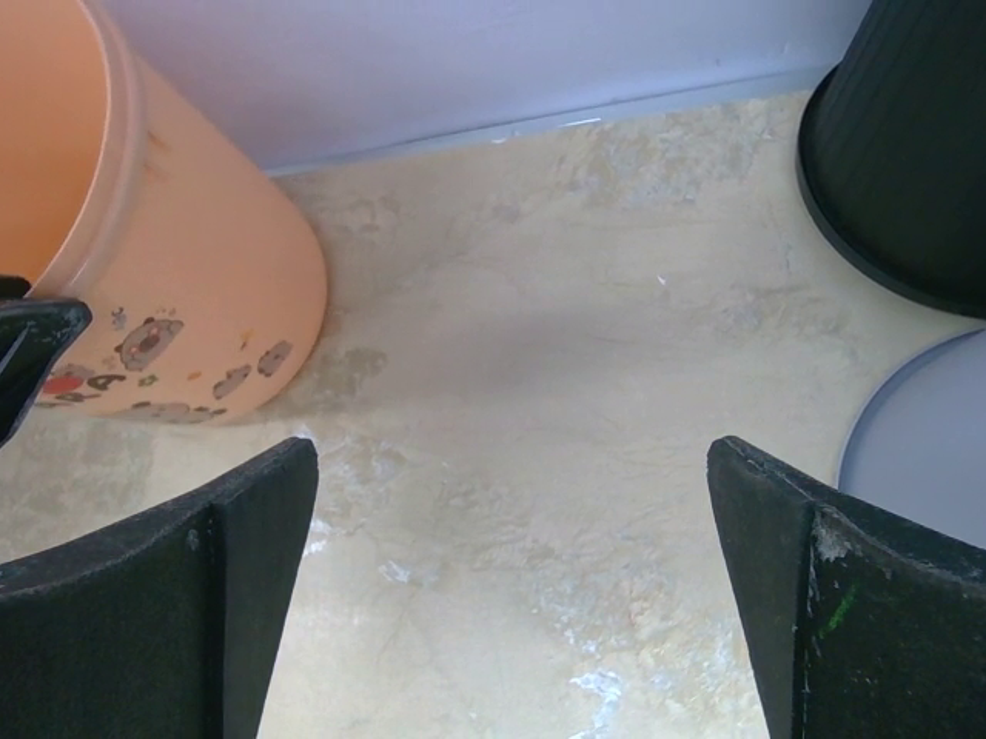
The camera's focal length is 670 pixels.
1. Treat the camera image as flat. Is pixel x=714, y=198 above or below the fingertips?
In the camera image, pixel x=714, y=198 is above the fingertips.
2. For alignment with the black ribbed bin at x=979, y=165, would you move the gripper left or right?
Right, I think.
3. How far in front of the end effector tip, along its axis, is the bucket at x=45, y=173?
Roughly 29.6 centimetres.
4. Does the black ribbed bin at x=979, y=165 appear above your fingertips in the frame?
Yes.
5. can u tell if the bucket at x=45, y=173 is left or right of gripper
left
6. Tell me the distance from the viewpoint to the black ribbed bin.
Somewhere near 34.0 centimetres.
